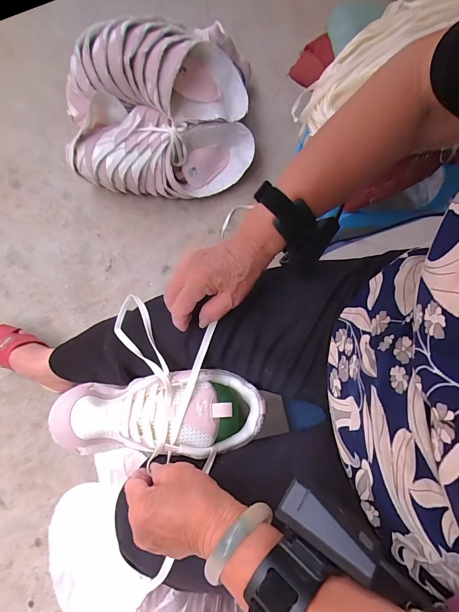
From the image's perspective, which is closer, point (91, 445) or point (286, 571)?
point (286, 571)

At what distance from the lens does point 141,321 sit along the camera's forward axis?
42.6 centimetres

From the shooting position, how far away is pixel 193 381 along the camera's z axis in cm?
37.8

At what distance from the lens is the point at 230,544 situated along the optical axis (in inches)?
9.57

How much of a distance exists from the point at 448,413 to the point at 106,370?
0.45 meters

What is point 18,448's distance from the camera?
677 millimetres

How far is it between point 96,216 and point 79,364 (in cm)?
44.9

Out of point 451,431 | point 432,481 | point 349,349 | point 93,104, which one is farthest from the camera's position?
point 93,104

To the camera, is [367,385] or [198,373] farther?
[198,373]

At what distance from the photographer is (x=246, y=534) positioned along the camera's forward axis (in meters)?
0.24

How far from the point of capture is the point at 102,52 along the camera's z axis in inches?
25.74

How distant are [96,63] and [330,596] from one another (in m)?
0.88

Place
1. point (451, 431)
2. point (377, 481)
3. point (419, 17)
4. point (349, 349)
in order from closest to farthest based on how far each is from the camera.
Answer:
point (451, 431) → point (377, 481) → point (349, 349) → point (419, 17)

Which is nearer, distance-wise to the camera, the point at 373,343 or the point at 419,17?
the point at 373,343

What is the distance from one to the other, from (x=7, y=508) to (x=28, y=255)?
0.56 m

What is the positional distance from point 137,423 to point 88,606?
289 millimetres

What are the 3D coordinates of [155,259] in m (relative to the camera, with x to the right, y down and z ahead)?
(-0.182, -0.115, 0.822)

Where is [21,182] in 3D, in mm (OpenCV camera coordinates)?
(-551, -327, 883)

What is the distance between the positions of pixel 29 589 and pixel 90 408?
53.1 centimetres

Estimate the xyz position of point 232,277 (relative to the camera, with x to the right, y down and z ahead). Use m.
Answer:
(0.003, -0.028, 0.333)

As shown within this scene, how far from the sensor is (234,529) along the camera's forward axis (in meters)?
0.25

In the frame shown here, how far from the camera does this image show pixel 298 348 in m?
0.39

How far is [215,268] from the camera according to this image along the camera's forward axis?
0.33 m
